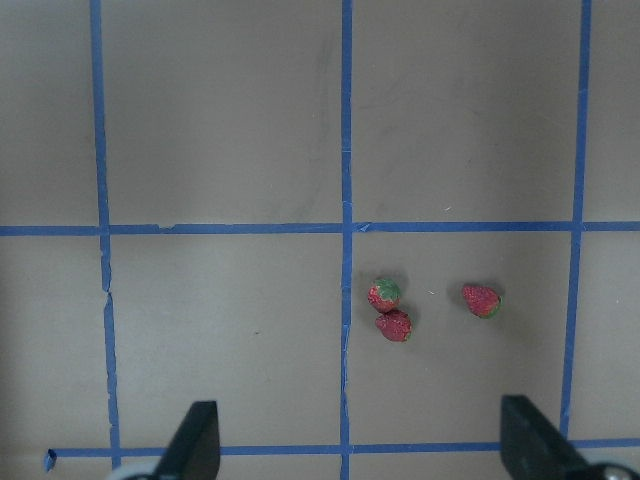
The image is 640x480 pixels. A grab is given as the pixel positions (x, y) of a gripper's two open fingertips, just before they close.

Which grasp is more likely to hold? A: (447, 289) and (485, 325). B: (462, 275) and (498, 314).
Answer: B

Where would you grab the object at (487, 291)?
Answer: [[464, 319], [493, 278]]

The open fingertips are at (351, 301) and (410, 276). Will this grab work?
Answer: Yes

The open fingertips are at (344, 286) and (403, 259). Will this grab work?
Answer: No

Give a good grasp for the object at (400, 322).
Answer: [[361, 314], [412, 300]]

